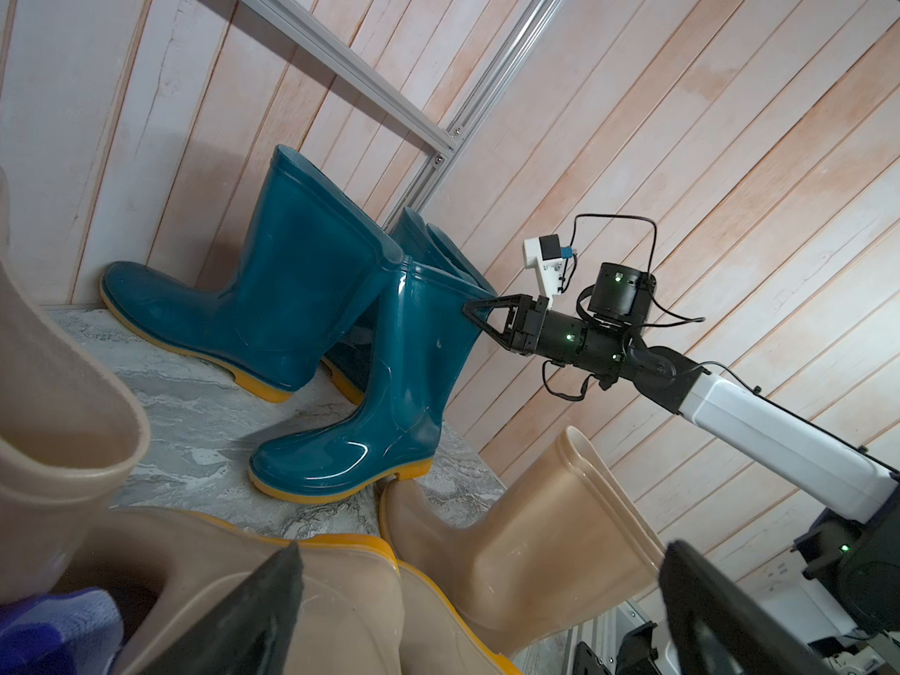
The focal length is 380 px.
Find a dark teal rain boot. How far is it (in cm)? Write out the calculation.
Pixel: (320, 261)
Opposite edges: (181, 353), (336, 187)
Span in the image = sqrt((336 - 181)^2 + (353 - 187)^2) = 227 px
True span ≈ 26.1 cm
Depth = focal length * true span / span in the image = 380 * 26.1 / 227 = 43.7 cm
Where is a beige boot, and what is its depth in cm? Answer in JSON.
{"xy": [170, 561], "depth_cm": 20.8}
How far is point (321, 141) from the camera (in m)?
0.541
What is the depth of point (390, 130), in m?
0.624
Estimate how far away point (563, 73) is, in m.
0.676
